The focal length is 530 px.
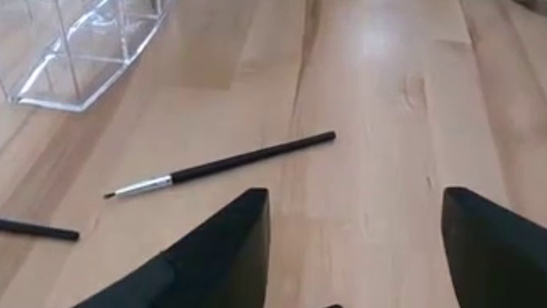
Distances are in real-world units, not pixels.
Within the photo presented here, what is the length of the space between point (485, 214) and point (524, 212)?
230 millimetres

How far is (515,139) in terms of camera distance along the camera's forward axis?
0.336m

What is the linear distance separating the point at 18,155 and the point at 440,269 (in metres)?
0.240

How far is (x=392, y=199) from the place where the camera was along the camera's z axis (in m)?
0.295

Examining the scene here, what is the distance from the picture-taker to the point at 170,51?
1.310 feet

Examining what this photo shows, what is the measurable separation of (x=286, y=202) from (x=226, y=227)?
0.205 metres

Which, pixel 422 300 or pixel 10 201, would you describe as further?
pixel 10 201

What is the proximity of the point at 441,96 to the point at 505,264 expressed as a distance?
31.0cm

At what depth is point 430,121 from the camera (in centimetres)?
34.8

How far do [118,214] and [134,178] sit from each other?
2.7 centimetres

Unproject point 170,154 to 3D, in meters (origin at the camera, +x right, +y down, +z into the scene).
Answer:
(-0.060, 0.000, 0.317)

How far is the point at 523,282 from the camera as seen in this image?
72mm

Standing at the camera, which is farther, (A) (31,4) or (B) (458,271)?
(A) (31,4)

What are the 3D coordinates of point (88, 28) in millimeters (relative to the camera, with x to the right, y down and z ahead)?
(-125, -86, 365)

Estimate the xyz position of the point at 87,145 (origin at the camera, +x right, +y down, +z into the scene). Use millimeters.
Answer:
(-109, -5, 320)

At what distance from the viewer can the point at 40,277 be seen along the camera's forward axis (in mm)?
253

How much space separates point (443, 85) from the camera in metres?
0.380

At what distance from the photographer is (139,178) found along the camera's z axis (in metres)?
0.302

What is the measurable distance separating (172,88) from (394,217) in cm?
17.4

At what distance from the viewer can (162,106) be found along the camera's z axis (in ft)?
1.148

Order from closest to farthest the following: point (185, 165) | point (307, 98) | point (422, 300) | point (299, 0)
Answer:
point (422, 300) → point (185, 165) → point (307, 98) → point (299, 0)

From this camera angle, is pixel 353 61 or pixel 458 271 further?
pixel 353 61

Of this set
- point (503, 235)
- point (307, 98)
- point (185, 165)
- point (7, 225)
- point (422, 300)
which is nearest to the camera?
point (503, 235)
